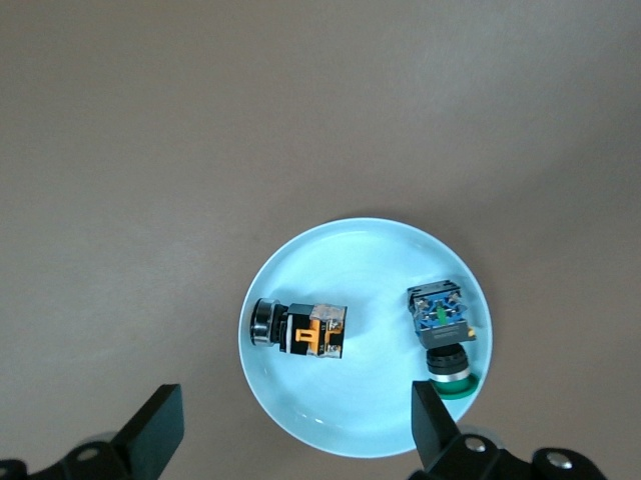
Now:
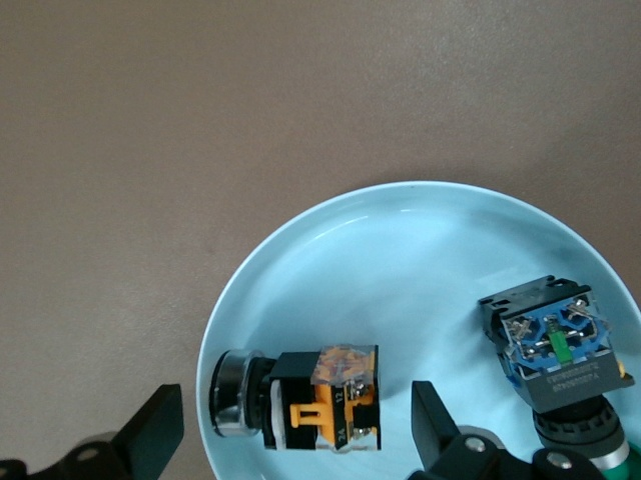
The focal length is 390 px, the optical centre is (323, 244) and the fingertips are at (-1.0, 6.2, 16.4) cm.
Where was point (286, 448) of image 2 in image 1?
[291, 353]
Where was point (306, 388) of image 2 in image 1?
[306, 321]
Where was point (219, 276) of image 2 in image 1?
[259, 254]
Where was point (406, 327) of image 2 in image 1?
[364, 298]
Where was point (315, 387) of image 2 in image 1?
[311, 321]
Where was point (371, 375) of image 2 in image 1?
[341, 319]
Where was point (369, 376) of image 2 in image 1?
[340, 319]
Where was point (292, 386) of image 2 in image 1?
[299, 319]
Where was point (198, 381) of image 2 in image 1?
[242, 314]
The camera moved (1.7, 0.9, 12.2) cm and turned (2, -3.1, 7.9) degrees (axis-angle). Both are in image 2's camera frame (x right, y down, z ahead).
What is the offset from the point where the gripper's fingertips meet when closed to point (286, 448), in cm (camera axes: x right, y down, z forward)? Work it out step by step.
In image 1: (291, 353)
Lens distortion: small
With the camera's turn undone = (291, 353) rotated by (-2, 3.1, -7.9) degrees = (328, 370)
Disparity in y = 370 - 448 = -78 px
Pixels from centre = 370 - 244 = 126 px
Depth = (focal length * move down - pixels from centre * move ahead) / disparity = (390 * 0.9 - 126 * 12.2) / (-78) = (351 - 1537.2) / (-78) = -1186.2 / (-78) = 15.2 cm
Right of the camera = (x - centre x) * depth / focal length = (286 - 323) * 15.2 / 390 = -1.4 cm
Down from the camera = (y - centre y) * depth / focal length = (448 - 244) * 15.2 / 390 = 8.0 cm
From the fingertips = (right, down, depth) - fingertips = (-1.4, 8.0, 15.2) - (-1.0, 6.2, 16.4) = (-0.4, 1.8, -1.2) cm
Between the fingers? maybe
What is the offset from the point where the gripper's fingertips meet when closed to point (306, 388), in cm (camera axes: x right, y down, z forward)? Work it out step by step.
In image 1: (306, 321)
Lens distortion: small
With the camera's turn undone = (306, 321) rotated by (-2, 3.1, -7.9) degrees = (339, 335)
Disparity in y = 335 - 388 = -53 px
Pixels from centre = 335 - 244 = 91 px
Depth = (focal length * move down - pixels from centre * move ahead) / disparity = (390 * 0.9 - 91 * 12.2) / (-53) = (351 - 1110.2) / (-53) = -759.2 / (-53) = 14.3 cm
Right of the camera = (x - centre x) * depth / focal length = (306 - 323) * 14.3 / 390 = -0.6 cm
Down from the camera = (y - centre y) * depth / focal length = (388 - 244) * 14.3 / 390 = 5.3 cm
From the fingertips = (right, down, depth) - fingertips = (-0.6, 5.3, 14.3) - (-1.0, 6.2, 16.4) = (0.4, -0.9, -2.1) cm
Between the fingers? maybe
